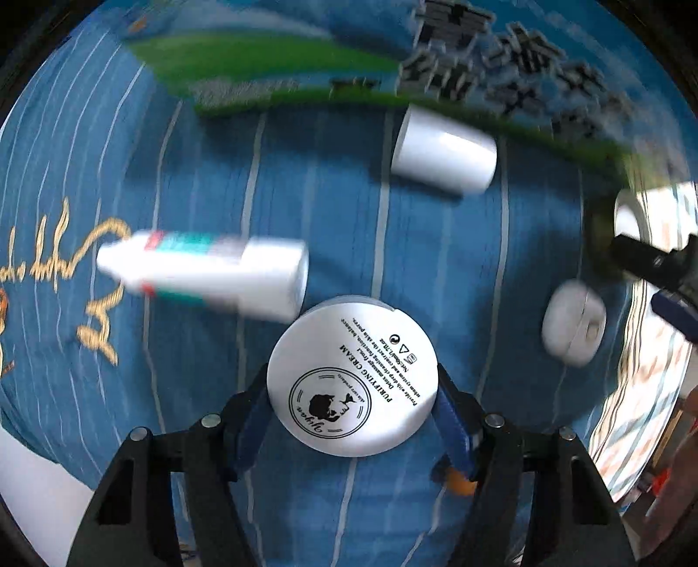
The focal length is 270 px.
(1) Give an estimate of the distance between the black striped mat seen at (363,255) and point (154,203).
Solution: This photo doesn't show any black striped mat.
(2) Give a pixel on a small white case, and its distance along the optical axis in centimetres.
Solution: (574,322), 10.6 cm
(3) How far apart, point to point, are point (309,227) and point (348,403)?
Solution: approx. 7.5 cm
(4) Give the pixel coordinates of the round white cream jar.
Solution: (351,376)
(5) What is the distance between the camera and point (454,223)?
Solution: approx. 11.8 cm
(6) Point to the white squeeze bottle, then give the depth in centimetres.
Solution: (205,273), 9.4 cm
